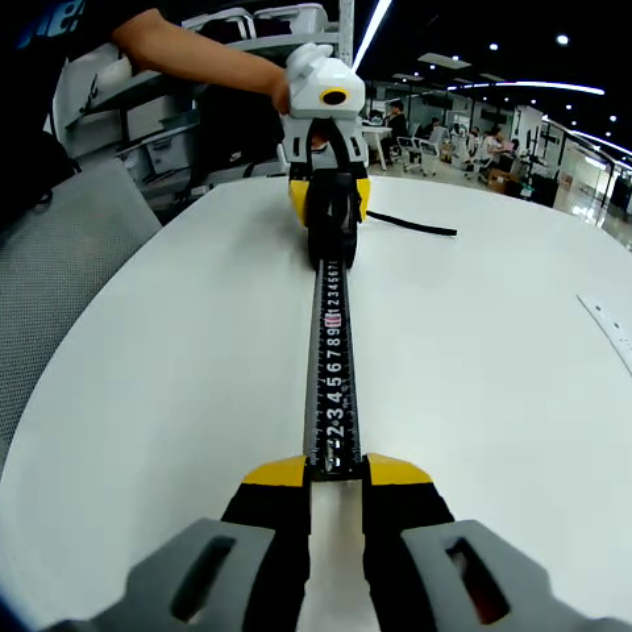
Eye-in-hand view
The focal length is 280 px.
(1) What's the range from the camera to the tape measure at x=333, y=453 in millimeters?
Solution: 115 mm
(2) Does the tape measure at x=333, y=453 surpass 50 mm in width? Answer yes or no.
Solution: No
